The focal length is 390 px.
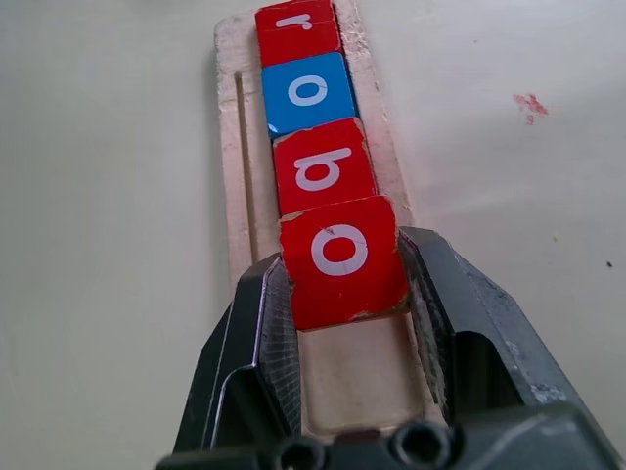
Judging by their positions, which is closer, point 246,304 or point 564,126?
point 246,304

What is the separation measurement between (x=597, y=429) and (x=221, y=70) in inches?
5.97

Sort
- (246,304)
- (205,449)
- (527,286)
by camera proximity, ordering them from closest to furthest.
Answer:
(205,449) < (246,304) < (527,286)

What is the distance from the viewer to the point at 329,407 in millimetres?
106

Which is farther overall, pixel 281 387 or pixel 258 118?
pixel 258 118

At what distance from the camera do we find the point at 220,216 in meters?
0.133

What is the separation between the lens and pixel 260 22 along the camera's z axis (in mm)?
148

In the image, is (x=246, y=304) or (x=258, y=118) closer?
(x=246, y=304)

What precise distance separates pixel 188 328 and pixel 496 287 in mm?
90

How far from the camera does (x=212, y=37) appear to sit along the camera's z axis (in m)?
0.164

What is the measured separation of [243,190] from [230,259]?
0.024 m

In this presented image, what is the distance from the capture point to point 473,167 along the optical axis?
130 mm

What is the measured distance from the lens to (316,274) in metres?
0.097

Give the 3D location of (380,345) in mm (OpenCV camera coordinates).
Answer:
(21, 31, 110)

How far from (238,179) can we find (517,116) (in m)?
0.100

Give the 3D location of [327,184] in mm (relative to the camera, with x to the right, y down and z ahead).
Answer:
(7, -16, 121)

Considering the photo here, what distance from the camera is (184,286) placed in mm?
125

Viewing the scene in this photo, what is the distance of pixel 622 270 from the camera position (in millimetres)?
111

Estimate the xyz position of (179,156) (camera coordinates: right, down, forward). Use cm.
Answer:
(-4.7, -3.0, 14.3)

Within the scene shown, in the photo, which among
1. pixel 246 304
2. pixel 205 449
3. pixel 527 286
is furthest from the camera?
pixel 527 286

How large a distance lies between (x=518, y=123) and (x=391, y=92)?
1.81 inches

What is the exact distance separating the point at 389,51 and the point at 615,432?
0.463ft

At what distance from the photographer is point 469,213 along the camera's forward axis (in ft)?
0.410
